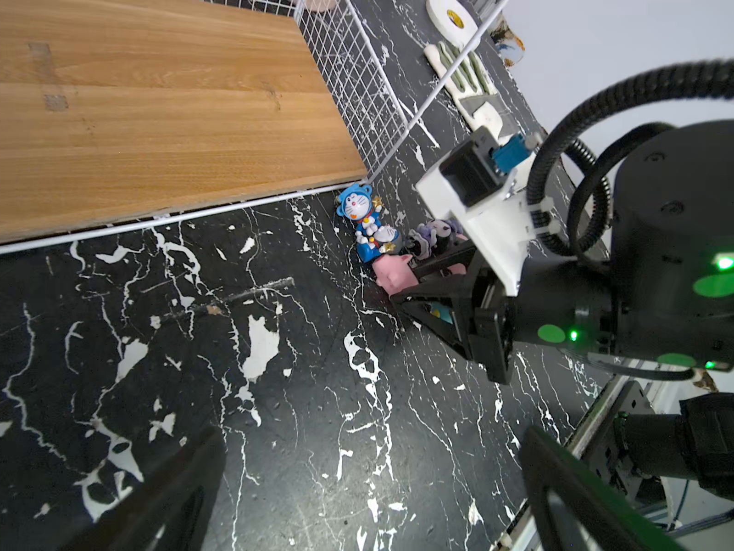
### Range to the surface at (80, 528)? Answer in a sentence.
The estimated depth of the surface at (80, 528) from the camera is 0.158 m.

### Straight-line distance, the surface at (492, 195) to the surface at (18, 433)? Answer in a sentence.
The distance separating the surface at (492, 195) and the surface at (18, 433) is roughly 0.262 m.

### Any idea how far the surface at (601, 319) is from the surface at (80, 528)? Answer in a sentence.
The surface at (601, 319) and the surface at (80, 528) sit about 0.288 m from each other.

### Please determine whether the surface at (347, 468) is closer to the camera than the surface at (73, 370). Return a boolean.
False

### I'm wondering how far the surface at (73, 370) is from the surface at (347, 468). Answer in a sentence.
The estimated distance from the surface at (73, 370) to the surface at (347, 468) is 0.177 m.

